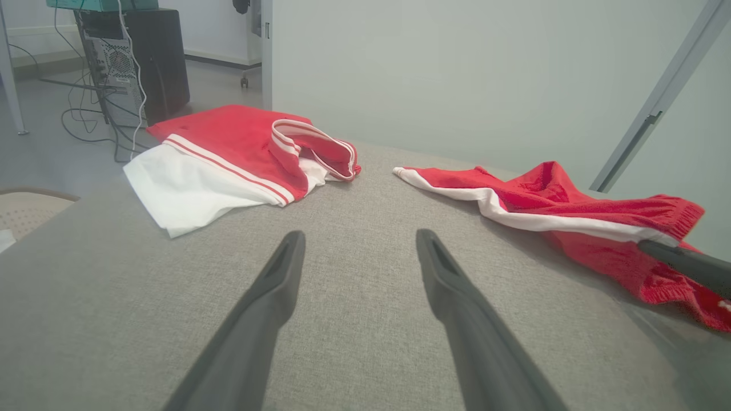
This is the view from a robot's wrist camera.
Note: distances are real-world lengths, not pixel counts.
how far point column 67, row 254 from point column 92, row 196
No need to be exact. -> 3 inches
At what distance from the camera does point column 92, row 196 appear? No need to be exact. -> 11 inches
Camera distance of point column 456, row 65? No need to be exact. -> 26 inches
Which one is more in the foreground, point column 494, row 64 or point column 111, row 110? -> point column 494, row 64
how far is point column 111, row 110 from point column 185, row 204 in real life
No need to be exact. -> 52 inches
